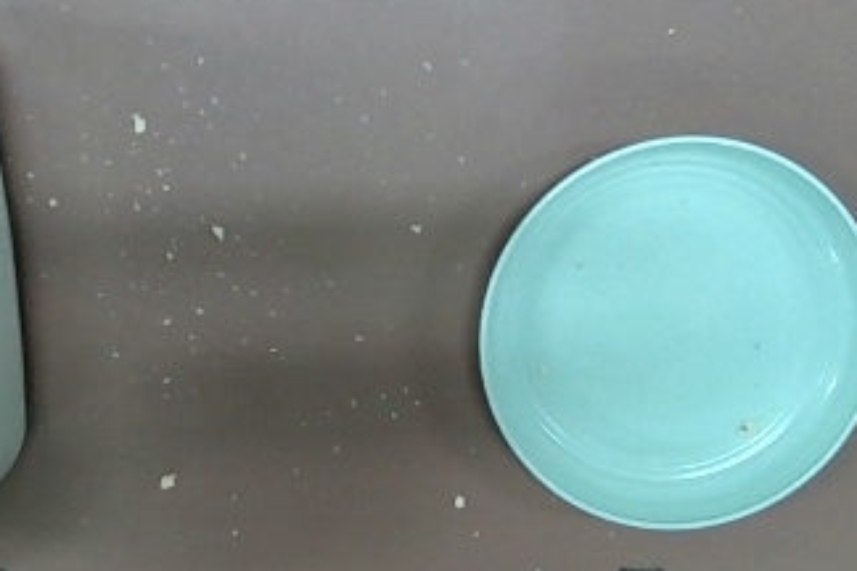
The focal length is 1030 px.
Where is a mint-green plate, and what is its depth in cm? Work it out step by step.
Location: (681, 331)
Edges: (681, 138), (681, 527)
Apparent span = 527 - 138 = 389 px
True span ≈ 19.8 cm
Distance from the camera = focal length · true span / apparent span = 1030 · 19.8 / 389 = 52.4 cm
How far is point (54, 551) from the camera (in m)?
0.54
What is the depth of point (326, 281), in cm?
51.6
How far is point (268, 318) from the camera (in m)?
0.52
